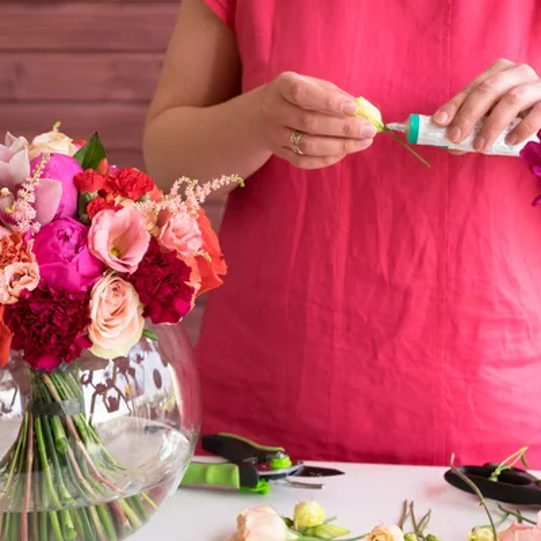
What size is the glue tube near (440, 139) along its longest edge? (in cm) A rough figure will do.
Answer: My estimate is 16 centimeters.
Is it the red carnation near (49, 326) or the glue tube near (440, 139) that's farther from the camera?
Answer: The glue tube lies farther out.
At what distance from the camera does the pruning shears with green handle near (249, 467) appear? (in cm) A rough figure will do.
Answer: The depth is 142 centimeters.
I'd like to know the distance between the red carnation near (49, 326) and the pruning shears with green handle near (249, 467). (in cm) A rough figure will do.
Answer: I get 32 centimeters.
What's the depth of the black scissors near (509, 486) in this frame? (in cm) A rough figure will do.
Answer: Looks like 140 centimeters.
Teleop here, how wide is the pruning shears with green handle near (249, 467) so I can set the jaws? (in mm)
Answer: The pruning shears with green handle near (249, 467): about 51 millimeters.
